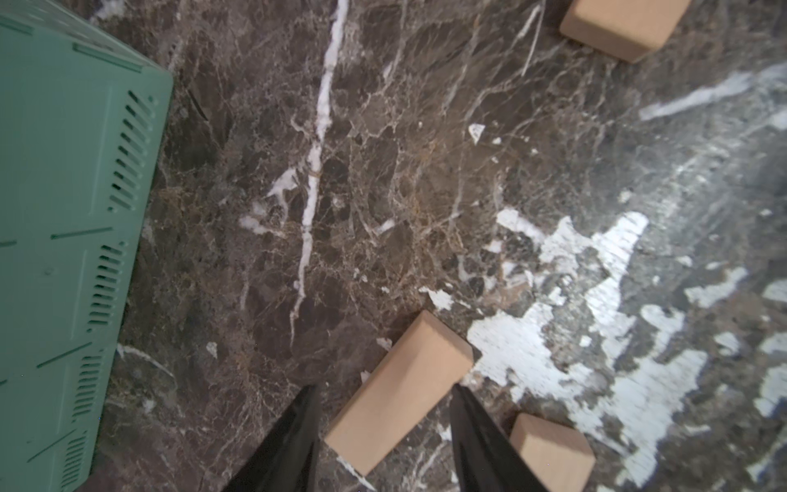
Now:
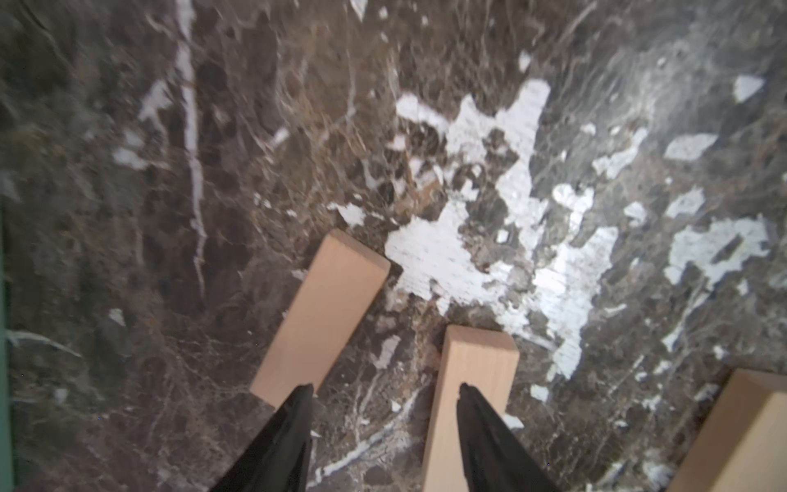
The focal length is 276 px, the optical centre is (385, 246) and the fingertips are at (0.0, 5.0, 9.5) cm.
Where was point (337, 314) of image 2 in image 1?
[419, 390]
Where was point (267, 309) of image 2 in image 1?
[347, 366]
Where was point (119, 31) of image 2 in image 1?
[266, 128]
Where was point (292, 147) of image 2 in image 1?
[395, 236]
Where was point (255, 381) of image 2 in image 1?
[331, 434]
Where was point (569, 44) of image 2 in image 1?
[671, 187]
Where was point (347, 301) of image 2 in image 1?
[431, 381]
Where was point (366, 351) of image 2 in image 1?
[434, 421]
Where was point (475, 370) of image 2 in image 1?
[548, 466]
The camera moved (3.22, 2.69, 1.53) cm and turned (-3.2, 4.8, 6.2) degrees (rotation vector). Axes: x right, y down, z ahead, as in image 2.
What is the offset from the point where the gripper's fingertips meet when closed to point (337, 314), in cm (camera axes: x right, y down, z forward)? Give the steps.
In image 1: (419, 390)
Lens distortion: small
Corrected for the turn = (419, 390) rotated by (3.2, -4.8, -6.2) degrees = (409, 367)
Disparity in x = 409 - 337 = 72 px
Pixels from centre = 409 - 385 = 24 px
Depth = (focal length × move right - pixels from centre × move ahead) / disparity = (276 × 3.22 - 24 × 1.53) / 72 = (888.72 - 36.72) / 72 = 852 / 72 = 11.8 cm
Right of the camera ≈ -2.1 cm
Down from the camera ≈ 2.7 cm
Offset = (right, down, depth) - fingertips = (-2.1, 2.7, 11.8) - (0.0, 5.0, 9.5) = (-2.1, -2.3, 2.3) cm
Would closing now pinch that exact spot? no
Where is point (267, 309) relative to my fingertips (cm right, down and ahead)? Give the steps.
In image 1: (347, 366)
Lens distortion: small
Corrected for the turn = (347, 366) rotated by (3.2, -4.8, -6.2) degrees = (337, 354)
Disparity in x = 337 - 267 = 70 px
Pixels from centre = 337 - 385 = -48 px
Depth = (focal length × move right - pixels from centre × move ahead) / disparity = (276 × 3.22 - (-48) × 1.53) / 70 = (888.72 - (-73.44)) / 70 = 962.16 / 70 = 13.7 cm
Right of the camera ≈ -5.8 cm
Down from the camera ≈ 2.9 cm
Offset = (right, down, depth) - fingertips = (-5.8, 2.9, 13.7) - (0.0, 5.0, 9.5) = (-5.8, -2.1, 4.2) cm
Would closing now pinch that exact spot? no
